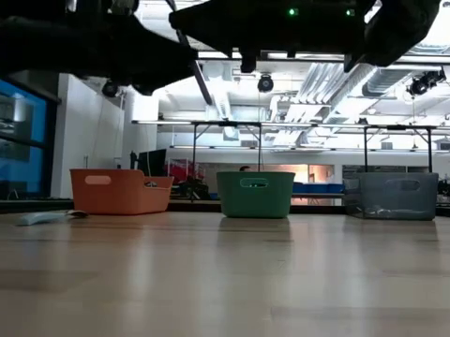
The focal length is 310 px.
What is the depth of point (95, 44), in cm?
25.7
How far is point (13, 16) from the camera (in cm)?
32.7
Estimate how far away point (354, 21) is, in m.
0.317
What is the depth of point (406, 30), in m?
0.313
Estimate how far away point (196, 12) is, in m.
0.337
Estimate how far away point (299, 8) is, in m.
0.318
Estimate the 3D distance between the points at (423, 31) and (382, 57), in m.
0.045
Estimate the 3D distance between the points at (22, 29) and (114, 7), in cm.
9.7
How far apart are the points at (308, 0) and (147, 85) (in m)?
0.209
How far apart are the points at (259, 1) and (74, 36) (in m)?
0.182
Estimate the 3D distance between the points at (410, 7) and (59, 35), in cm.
36.0
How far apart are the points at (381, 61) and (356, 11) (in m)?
0.070
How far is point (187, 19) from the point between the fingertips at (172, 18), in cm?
2.3
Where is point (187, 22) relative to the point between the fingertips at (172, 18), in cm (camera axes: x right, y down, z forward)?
2.0, 1.1, -1.1
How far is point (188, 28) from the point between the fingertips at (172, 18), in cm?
2.7
